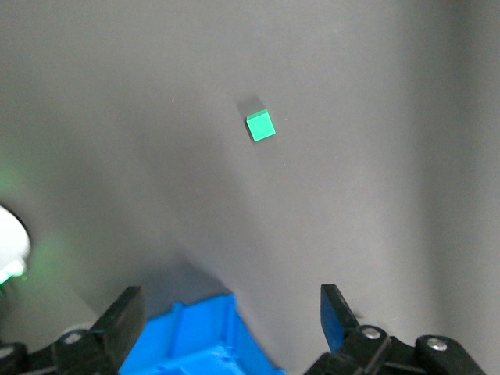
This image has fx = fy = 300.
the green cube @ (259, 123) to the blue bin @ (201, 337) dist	0.39 metres
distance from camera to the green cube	0.46 metres
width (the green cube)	0.04 metres
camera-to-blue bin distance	0.55 metres
